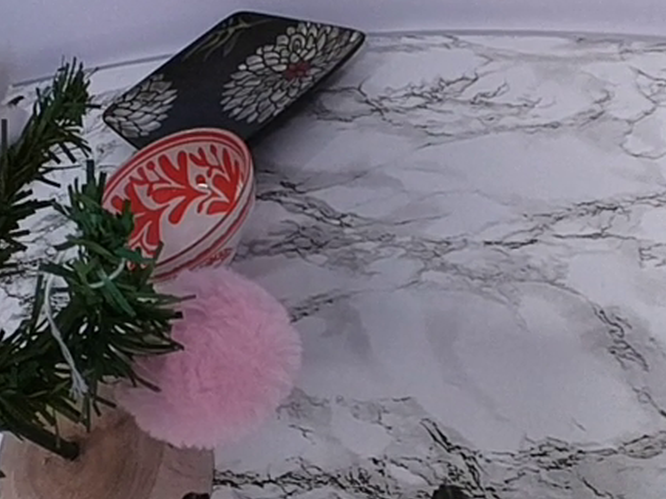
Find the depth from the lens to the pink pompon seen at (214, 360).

15.1 cm

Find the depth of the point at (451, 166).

33.7 cm

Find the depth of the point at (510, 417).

22.9 cm

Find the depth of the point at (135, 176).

34.1 cm

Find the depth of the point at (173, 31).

57.5 cm

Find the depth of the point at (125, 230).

11.3 cm

